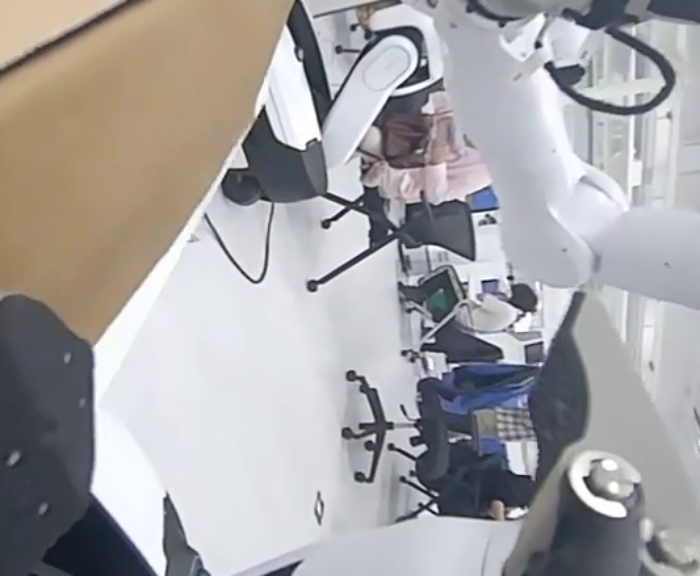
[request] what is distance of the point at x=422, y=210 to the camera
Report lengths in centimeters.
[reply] 294.2 centimeters
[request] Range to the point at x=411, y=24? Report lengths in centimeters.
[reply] 189.0 centimeters
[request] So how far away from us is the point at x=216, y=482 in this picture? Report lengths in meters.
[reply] 2.041 meters
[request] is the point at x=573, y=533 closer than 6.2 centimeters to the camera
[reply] no
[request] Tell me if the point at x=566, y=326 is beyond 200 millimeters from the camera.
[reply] no
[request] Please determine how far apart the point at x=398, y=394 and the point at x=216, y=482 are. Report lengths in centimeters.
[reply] 251.3 centimeters
